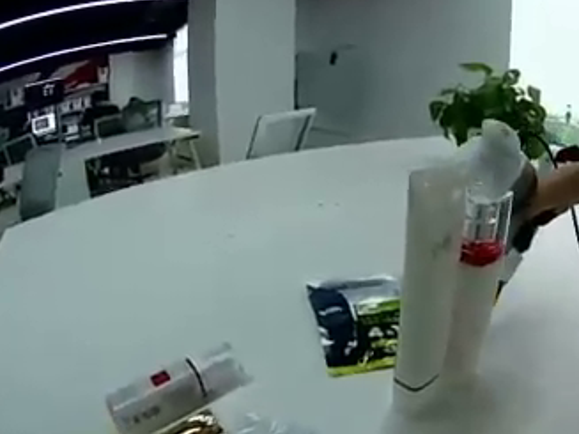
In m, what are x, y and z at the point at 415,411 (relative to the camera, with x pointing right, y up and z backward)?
(0.092, -0.147, -0.243)

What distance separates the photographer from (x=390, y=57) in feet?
9.461

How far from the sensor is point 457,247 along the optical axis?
8.54 inches

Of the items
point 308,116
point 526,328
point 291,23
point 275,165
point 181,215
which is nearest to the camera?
point 526,328

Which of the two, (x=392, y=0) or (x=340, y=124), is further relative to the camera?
(x=340, y=124)

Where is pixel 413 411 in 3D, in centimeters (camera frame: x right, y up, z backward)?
(9.0, -14.7, -24.3)

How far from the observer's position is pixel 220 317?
0.396m

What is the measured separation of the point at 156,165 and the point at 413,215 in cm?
351.8

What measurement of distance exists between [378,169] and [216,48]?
213.4 cm

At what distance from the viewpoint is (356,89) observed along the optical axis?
3244 mm

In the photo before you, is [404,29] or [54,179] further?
[404,29]

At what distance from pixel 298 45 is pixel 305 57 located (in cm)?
19.9

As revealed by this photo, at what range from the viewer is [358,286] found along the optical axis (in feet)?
1.398

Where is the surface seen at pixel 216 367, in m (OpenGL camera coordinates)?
(-0.065, -0.122, -0.292)

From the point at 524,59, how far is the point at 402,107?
1096 millimetres

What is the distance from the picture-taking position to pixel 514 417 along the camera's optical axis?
22.1 cm

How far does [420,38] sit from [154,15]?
469.1 centimetres

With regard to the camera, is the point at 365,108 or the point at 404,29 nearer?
the point at 404,29

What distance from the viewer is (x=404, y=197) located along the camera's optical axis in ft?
2.514

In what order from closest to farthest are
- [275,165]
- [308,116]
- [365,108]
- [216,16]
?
[275,165], [308,116], [216,16], [365,108]

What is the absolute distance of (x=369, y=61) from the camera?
3.069 meters

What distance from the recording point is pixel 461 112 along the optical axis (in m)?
0.990

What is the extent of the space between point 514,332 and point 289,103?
3.039m
